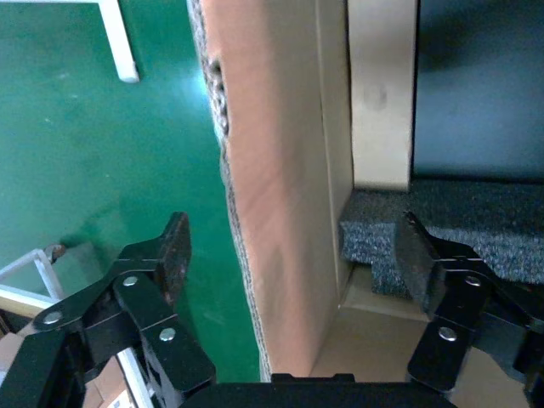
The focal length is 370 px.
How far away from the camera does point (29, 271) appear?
5.927ft

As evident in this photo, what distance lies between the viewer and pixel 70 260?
72.79 inches

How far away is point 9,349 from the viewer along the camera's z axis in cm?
115.0

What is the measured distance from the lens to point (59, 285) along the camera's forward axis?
184.8cm

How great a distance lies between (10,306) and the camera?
1373 millimetres

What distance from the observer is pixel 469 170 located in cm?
33.6

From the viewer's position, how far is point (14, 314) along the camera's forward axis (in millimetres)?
1377
